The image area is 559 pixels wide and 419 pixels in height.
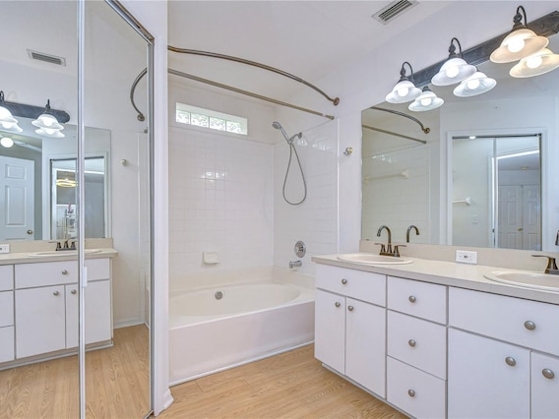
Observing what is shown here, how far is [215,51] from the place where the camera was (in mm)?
2490

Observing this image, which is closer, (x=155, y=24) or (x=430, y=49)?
(x=155, y=24)

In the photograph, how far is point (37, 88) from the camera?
3.98ft

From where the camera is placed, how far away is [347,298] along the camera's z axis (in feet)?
6.23

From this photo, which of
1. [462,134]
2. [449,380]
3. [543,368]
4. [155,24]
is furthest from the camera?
[462,134]

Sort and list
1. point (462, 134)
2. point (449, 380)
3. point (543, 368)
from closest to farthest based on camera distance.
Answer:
1. point (543, 368)
2. point (449, 380)
3. point (462, 134)

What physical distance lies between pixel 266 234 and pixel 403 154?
1945 millimetres

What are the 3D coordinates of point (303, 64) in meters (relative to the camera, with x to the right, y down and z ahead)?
(0.24, -1.44, 2.73)

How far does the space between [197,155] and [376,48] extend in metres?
2.08

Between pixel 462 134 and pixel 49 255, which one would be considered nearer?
pixel 49 255

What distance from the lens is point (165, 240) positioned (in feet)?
5.59

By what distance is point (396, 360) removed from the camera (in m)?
1.60

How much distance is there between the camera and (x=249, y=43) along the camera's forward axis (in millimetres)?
2390

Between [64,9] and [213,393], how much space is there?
234 centimetres

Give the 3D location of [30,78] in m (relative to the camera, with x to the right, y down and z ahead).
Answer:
(-1.11, -0.58, 1.20)

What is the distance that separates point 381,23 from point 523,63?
3.28ft

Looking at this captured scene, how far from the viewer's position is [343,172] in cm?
271

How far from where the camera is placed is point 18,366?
119 centimetres

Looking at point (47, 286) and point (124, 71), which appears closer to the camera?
point (47, 286)

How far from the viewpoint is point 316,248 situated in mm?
3012

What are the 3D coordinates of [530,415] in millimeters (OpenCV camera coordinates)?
(1005, 825, 1116)

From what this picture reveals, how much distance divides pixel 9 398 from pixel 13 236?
676 millimetres

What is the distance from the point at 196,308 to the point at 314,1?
2.90 meters
